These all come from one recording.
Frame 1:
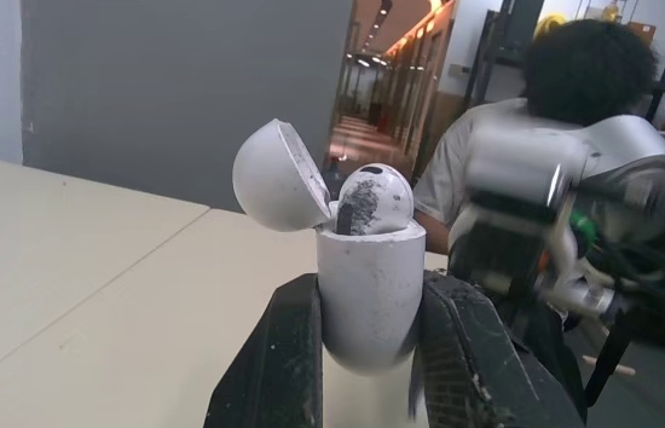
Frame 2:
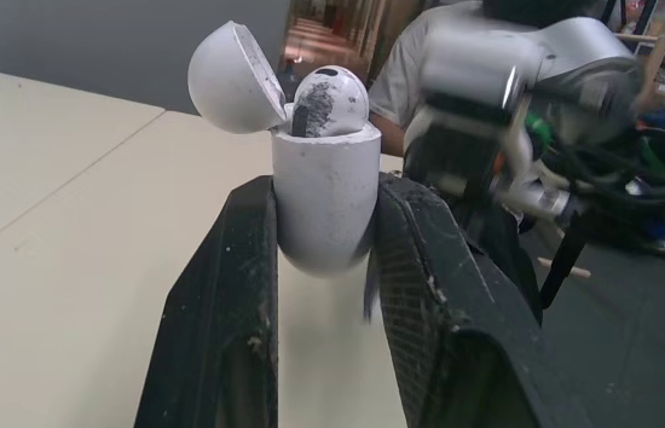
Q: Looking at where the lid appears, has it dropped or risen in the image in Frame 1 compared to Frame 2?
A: Dropped.
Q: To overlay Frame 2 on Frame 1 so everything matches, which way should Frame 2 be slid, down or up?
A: Down.
